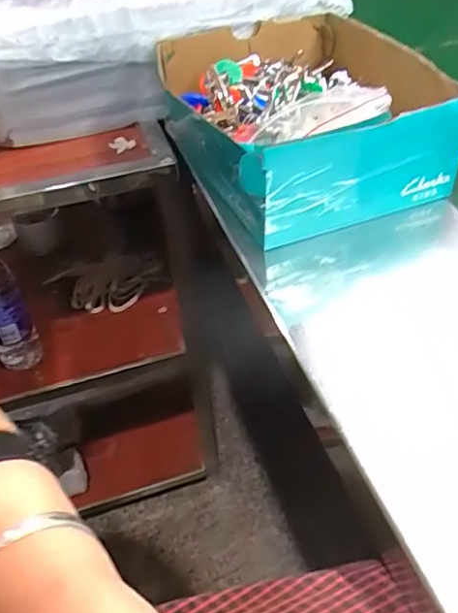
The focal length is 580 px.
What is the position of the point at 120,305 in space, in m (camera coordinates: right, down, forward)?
(-0.185, -0.002, 0.990)

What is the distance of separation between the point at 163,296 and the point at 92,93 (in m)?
0.36

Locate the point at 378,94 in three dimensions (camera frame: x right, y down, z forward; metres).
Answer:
(0.126, -0.178, 0.484)

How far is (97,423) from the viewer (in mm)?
1238

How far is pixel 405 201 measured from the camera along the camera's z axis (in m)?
0.59

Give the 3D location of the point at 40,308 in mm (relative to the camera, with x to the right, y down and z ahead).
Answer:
(-322, 4, 994)

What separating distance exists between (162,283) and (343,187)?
52.4 cm

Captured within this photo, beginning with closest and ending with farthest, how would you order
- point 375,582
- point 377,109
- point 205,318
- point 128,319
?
1. point 375,582
2. point 377,109
3. point 128,319
4. point 205,318

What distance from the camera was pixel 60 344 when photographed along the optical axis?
0.94 metres

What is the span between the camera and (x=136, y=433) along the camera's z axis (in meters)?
1.24

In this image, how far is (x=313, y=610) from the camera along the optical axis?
35.8 centimetres

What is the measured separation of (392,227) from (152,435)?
80.0 cm

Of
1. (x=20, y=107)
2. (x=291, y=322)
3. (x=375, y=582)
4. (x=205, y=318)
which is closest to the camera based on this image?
(x=375, y=582)

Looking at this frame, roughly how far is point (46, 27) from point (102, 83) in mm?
88

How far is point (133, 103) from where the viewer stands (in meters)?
0.74

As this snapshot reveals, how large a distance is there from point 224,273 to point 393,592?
71.5cm

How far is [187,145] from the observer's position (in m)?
0.60

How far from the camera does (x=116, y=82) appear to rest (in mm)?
712

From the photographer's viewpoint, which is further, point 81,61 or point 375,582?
point 81,61

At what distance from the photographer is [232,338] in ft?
3.64

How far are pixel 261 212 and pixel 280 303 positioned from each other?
117mm

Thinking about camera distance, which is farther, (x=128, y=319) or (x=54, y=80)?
(x=128, y=319)

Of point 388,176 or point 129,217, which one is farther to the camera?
point 129,217
